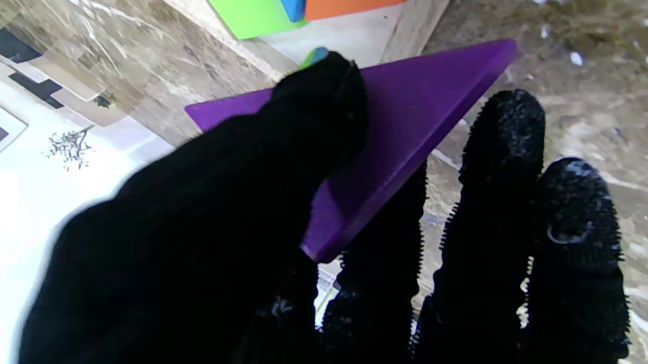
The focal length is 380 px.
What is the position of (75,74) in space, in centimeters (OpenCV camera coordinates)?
(-29.8, -13.0, 46.6)

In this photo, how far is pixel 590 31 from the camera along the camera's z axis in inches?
4.00

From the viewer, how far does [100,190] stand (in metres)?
0.432

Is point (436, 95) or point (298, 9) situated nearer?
point (436, 95)

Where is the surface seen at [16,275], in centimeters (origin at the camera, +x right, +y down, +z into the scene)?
(-29.6, 9.0, 37.4)

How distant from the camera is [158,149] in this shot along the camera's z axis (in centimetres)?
45.0

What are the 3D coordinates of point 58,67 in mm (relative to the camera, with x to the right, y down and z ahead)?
(-330, -142, 483)

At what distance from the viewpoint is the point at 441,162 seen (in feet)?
0.598

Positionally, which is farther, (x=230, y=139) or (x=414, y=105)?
(x=414, y=105)

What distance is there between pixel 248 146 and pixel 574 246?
0.077 m

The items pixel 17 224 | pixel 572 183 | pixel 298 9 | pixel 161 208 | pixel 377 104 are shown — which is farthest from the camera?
pixel 17 224

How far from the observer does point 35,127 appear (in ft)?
1.491

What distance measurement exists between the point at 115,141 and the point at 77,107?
72mm

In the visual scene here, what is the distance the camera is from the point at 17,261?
381 millimetres

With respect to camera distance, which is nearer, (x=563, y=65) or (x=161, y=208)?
(x=161, y=208)

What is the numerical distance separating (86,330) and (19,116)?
0.528 meters

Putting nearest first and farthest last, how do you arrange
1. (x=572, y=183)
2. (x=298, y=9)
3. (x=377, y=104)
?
1. (x=572, y=183)
2. (x=377, y=104)
3. (x=298, y=9)

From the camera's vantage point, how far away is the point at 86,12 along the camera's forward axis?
0.301 meters

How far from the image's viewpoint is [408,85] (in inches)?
4.16

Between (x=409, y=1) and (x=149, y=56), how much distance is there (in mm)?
235

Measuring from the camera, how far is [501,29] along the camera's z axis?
116 millimetres

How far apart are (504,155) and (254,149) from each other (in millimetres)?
64

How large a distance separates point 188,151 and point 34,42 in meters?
0.546
